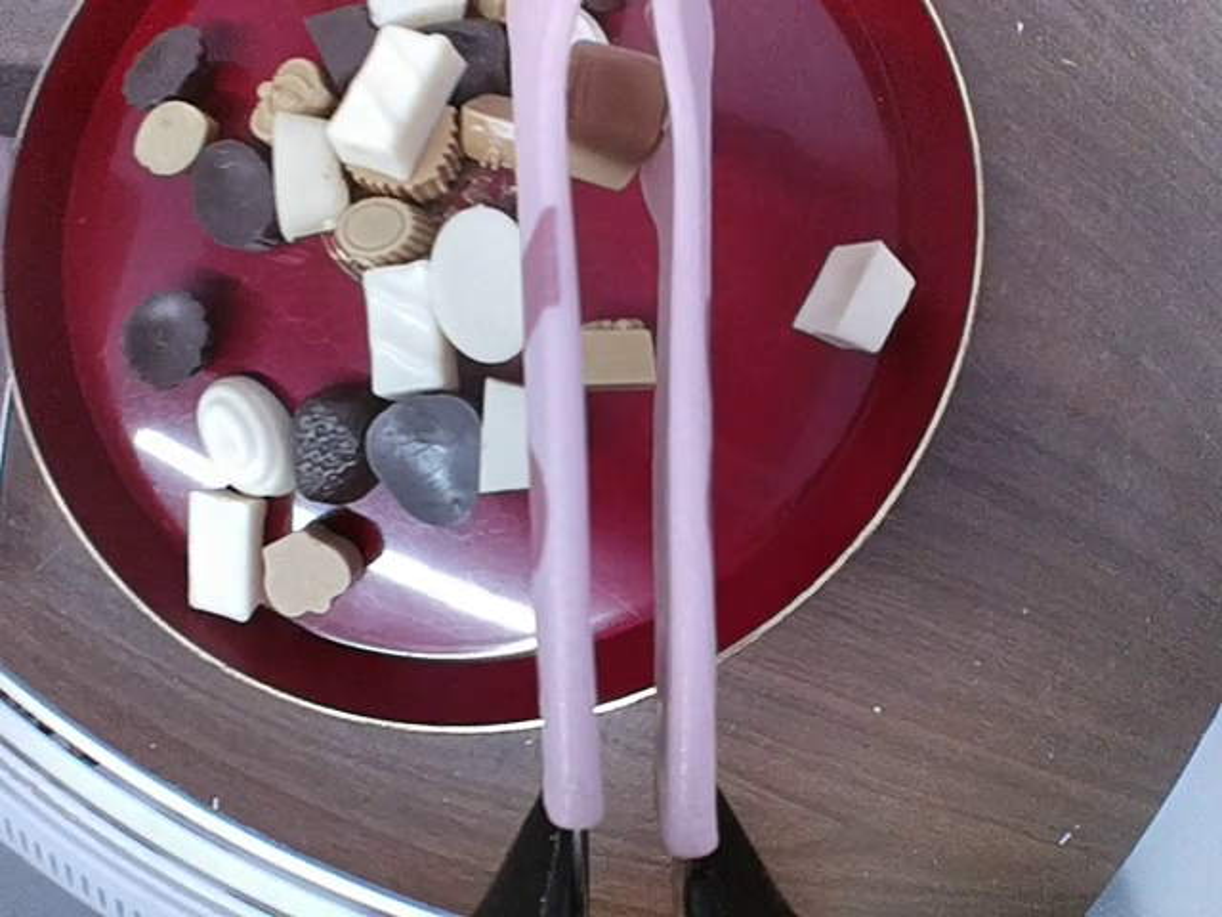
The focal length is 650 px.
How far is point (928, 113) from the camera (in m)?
0.154
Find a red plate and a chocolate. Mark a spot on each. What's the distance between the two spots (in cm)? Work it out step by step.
Red plate: pixel (846, 142), depth ≈ 16.7 cm
Chocolate: pixel (422, 444), depth ≈ 15.4 cm
Difference across the image ≈ 14.5 cm
Depth difference = 16.7 - 15.4 = 1.3 cm
Straight-line distance = sqrt(difference across the image^2 + depth difference^2) = sqrt(14.5^2 + 1.3^2) = 14.6 cm
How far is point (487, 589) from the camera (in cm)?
18.1
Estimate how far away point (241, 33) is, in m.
0.154
